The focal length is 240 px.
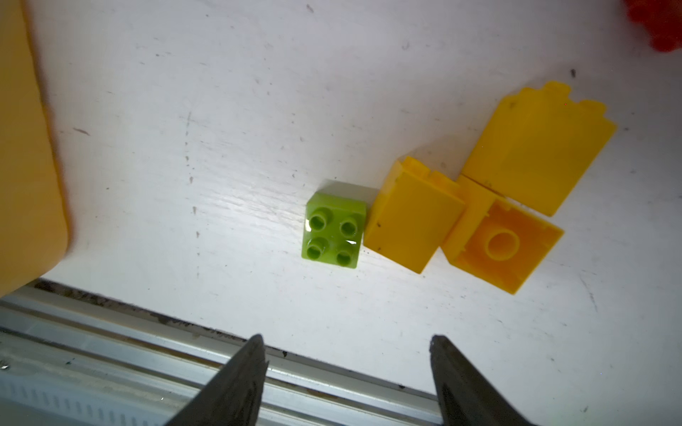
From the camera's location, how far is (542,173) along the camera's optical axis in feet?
0.316

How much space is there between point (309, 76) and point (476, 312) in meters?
0.167

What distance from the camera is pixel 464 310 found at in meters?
0.156

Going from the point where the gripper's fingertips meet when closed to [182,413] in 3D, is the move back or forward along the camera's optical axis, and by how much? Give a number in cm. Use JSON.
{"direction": "back", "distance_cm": 3.6}

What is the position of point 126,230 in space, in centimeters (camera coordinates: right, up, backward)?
(-14.9, -1.3, -16.2)

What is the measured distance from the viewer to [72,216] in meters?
0.162

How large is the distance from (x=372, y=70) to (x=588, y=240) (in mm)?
148

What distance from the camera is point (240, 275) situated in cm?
16.5

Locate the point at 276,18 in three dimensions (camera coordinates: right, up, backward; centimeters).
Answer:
(-3.3, 8.8, -11.6)

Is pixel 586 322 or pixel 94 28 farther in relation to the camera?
pixel 586 322

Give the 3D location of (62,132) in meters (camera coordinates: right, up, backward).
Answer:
(-0.171, 0.044, -0.144)

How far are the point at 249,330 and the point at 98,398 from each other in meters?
0.177

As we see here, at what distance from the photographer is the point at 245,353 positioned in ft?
0.263

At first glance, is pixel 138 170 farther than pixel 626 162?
Yes

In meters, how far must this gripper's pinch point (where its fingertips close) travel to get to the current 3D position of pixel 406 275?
0.072

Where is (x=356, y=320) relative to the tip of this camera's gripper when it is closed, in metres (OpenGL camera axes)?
(0.009, -0.021, -0.073)

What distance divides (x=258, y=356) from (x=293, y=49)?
0.424 ft

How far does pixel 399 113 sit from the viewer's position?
0.124 metres

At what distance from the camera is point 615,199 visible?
4.97 inches

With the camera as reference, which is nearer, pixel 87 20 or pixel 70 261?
pixel 87 20

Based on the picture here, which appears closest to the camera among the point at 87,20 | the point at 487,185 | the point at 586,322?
the point at 487,185

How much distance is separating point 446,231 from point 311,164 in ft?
0.257

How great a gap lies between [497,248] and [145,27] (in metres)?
0.198

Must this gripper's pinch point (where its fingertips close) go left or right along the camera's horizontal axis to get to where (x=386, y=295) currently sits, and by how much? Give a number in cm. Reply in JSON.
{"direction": "right", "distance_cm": 2.9}

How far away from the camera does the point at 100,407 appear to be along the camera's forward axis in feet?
0.732

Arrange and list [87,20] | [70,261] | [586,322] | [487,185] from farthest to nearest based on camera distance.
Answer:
[70,261]
[586,322]
[87,20]
[487,185]

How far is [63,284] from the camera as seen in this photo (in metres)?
0.185
